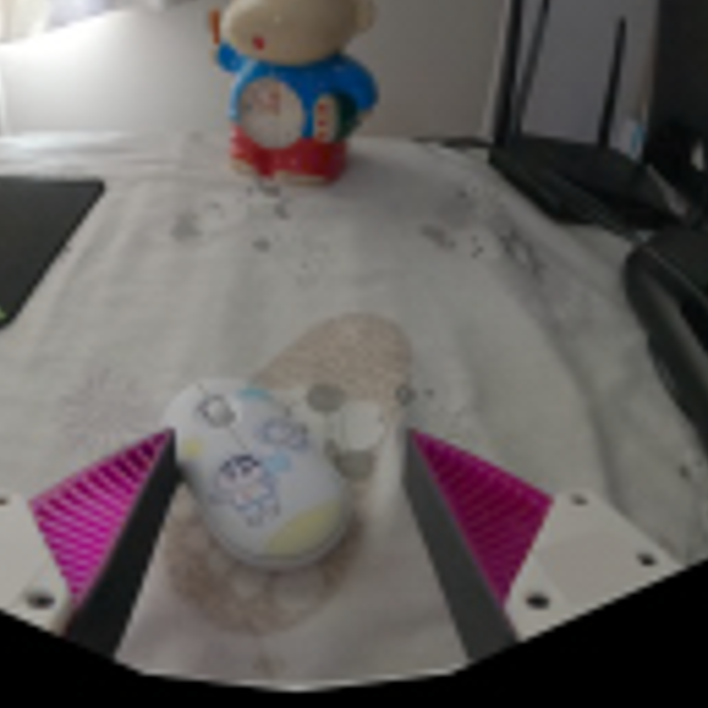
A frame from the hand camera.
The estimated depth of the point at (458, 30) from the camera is 0.608 m.
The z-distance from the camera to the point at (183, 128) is 0.699 m.
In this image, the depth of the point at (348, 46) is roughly 0.628 m.
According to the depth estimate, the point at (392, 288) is 0.326 m from the camera.
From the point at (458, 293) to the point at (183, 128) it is 0.606 m.
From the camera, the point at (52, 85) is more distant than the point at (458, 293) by 0.271 m.
